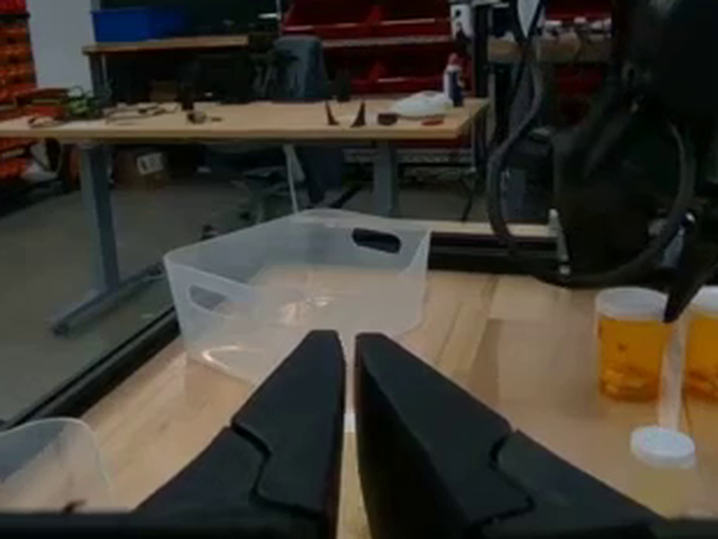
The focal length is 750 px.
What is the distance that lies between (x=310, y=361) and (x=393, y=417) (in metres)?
0.015

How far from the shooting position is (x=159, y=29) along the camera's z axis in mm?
4288

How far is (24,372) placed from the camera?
263.6 centimetres

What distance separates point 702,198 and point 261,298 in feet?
0.940

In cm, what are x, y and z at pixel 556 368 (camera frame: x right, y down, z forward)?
(14.6, 7.3, 58.0)

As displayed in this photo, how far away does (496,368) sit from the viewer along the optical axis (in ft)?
1.909

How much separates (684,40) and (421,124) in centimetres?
227.4

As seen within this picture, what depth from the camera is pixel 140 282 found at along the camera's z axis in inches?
132.64

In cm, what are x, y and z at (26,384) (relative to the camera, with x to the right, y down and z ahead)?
(-117.0, 40.5, 255.7)

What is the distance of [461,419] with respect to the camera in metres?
0.079

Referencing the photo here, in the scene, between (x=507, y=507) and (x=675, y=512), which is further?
(x=675, y=512)

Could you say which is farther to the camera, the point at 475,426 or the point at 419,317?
the point at 419,317

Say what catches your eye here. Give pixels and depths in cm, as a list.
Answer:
- loose white cap (665, 444): 46.7 cm

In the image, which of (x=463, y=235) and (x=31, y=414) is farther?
(x=463, y=235)

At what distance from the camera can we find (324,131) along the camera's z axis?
98.77 inches

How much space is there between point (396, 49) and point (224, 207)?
1.357m

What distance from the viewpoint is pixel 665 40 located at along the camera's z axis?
1.193ft

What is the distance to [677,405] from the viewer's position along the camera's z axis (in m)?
0.524
